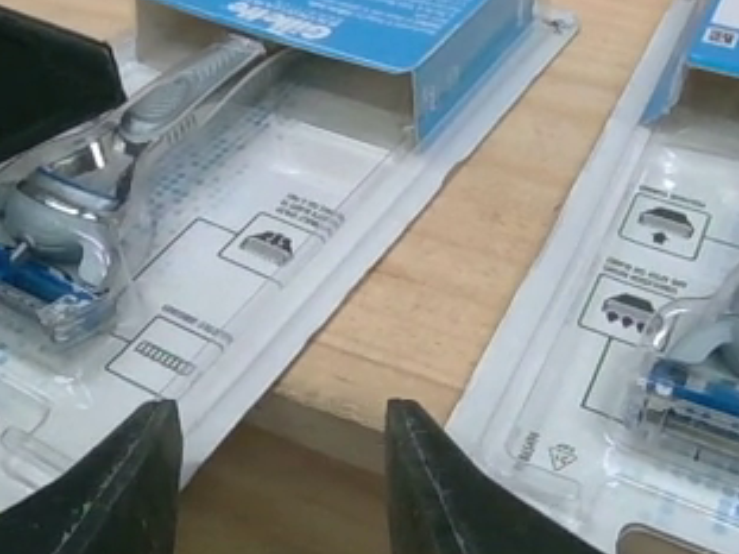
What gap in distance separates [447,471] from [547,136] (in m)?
0.130

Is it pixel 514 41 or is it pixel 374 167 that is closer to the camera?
pixel 374 167

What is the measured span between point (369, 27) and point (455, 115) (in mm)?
29

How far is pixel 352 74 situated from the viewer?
8.61 inches

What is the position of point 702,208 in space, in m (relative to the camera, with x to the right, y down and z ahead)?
(0.070, -0.014, 0.201)

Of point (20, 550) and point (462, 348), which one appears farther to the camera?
point (462, 348)

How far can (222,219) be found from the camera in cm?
19.7

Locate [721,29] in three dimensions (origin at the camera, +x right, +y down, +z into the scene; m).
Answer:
(0.080, -0.056, 0.218)

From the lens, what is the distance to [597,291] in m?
0.183

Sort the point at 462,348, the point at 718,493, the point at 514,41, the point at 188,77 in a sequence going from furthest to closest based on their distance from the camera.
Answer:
1. the point at 514,41
2. the point at 188,77
3. the point at 462,348
4. the point at 718,493

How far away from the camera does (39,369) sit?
16.8cm

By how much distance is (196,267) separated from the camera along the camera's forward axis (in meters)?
0.187

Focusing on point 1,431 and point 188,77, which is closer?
point 1,431

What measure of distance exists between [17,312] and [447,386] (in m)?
0.083

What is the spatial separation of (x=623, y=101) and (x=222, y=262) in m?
0.108

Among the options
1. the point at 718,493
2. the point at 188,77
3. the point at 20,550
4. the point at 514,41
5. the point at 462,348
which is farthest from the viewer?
the point at 514,41

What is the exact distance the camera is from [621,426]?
0.160 m

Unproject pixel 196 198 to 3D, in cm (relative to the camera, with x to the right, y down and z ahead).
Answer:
(-3.8, -1.7, 20.2)

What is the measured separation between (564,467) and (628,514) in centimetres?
1.2

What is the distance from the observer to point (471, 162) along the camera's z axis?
0.710ft

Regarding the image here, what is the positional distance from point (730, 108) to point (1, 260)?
6.38 inches

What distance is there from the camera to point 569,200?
202 millimetres

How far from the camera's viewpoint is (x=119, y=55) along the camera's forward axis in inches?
9.84
